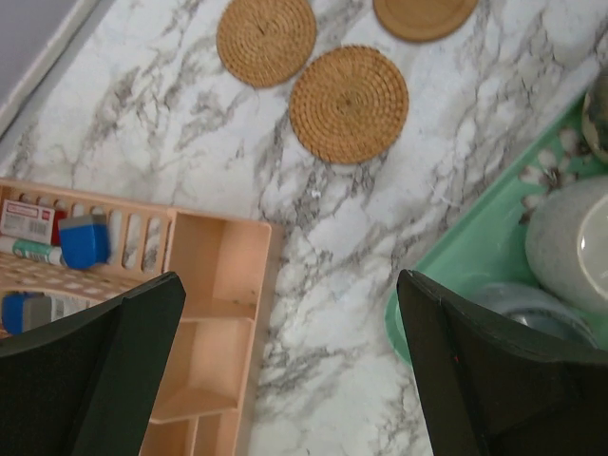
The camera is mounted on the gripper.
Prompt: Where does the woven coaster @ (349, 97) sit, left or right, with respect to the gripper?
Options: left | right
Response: right

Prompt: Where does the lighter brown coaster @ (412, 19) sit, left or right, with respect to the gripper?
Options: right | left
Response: right

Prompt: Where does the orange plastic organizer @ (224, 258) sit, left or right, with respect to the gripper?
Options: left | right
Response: left

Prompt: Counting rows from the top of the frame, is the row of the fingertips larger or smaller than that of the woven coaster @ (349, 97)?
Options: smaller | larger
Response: larger

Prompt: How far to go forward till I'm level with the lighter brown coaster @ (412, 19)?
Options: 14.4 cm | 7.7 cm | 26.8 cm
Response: 26.8 cm

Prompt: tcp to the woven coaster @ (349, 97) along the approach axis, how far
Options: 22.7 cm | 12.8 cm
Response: 22.7 cm

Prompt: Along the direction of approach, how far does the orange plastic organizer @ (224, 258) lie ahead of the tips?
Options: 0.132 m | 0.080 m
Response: 0.132 m

